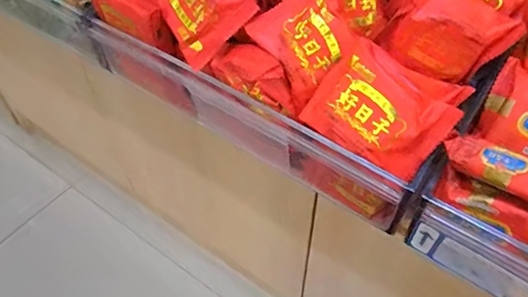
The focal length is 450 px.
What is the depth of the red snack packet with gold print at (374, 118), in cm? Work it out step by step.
Opposite edges: (327, 73), (445, 139)
Real size: about 8.5 cm
Apparent size = sqrt((445 - 327)^2 + (139 - 73)^2) = 135 px
Depth = focal length * real size / apparent size = 450 * 8.5 / 135 = 28.3 cm
